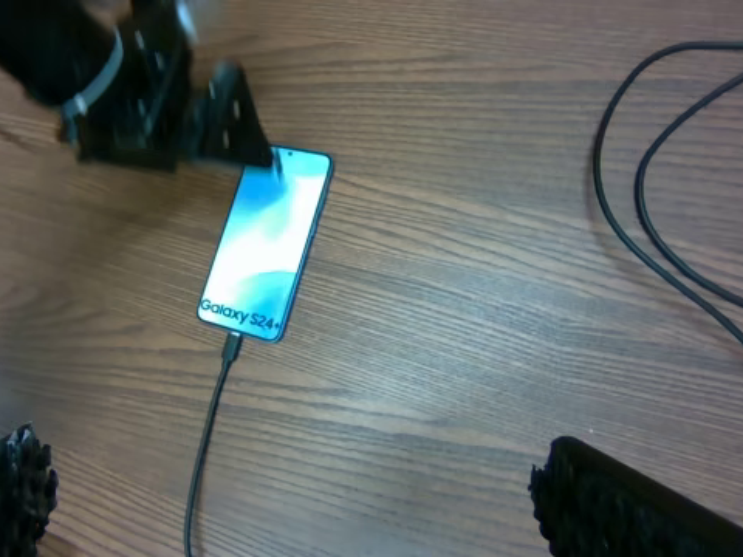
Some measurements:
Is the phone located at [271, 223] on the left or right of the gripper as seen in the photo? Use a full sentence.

To bring the tool in line with the phone located at [271, 223], nudge it left.

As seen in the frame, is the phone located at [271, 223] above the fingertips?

Yes.

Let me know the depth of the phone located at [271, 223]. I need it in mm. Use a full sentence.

Relative to the camera, the phone located at [271, 223] sits at a depth of 411mm.

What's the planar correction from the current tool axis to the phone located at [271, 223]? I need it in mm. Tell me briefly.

Go 28mm to the left and 60mm down.

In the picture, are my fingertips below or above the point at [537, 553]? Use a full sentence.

The fingertips appear above the point at [537, 553] in the picture.

